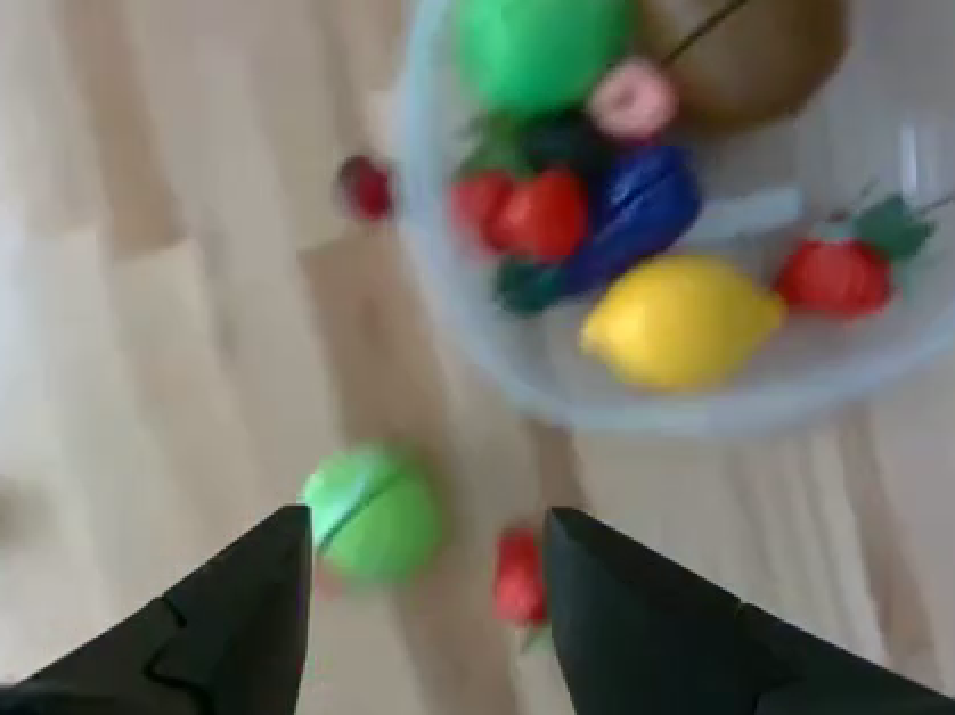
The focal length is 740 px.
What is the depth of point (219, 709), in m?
0.060
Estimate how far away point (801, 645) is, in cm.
6.6
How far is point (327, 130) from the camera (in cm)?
28.4
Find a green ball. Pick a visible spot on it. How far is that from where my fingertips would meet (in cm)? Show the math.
Where the fingertips would meet: at (443, 546), depth ~ 11.0 cm
Green ball: at (370, 511), depth ~ 26.1 cm
Forward = object depth - fingertip depth = 26.1 - 11.0 = 15.1 cm
Right of the fingertips ~ -1.2 cm
Down from the fingertips ~ 1.4 cm
Total distance = sqrt(forward**2 + right**2 + down**2) = sqrt(15.1**2 + (-1.2)**2 + 1.4**2) = 15.2 cm
